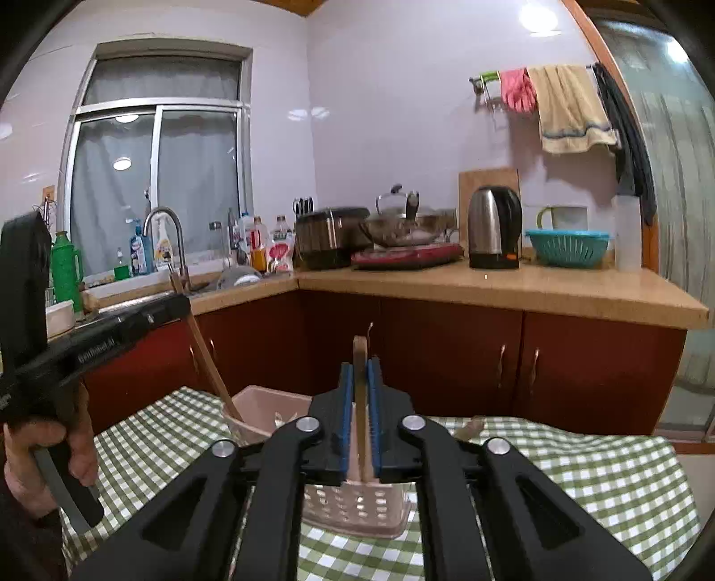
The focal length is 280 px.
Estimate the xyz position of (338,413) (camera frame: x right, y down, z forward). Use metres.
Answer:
(-0.007, 0.038, 0.089)

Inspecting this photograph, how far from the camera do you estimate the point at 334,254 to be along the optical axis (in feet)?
3.294

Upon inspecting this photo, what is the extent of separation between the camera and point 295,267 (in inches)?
47.68

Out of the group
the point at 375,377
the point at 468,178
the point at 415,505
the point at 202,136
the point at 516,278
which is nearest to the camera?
the point at 375,377

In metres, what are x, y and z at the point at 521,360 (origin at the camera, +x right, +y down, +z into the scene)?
(0.325, 0.118, 0.473)

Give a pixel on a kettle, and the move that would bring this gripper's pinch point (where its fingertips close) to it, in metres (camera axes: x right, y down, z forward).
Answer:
(494,233), offset (0.352, -0.217, 0.512)

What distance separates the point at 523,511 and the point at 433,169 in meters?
1.234

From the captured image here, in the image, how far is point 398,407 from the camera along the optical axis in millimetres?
90

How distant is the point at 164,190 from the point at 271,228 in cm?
68.2

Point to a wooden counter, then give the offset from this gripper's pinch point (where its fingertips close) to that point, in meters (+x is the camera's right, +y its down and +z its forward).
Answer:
[492,286], offset (0.255, -0.066, 0.356)

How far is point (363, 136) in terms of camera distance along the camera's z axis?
1.268 meters

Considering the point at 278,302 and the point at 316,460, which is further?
the point at 278,302

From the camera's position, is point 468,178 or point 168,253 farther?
point 168,253

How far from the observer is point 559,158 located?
68.7 cm

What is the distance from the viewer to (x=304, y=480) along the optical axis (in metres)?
0.065

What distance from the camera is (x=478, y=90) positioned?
0.793 meters

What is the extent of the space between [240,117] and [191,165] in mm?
425

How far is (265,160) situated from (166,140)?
2.083 feet

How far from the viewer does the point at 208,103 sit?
3.622 ft
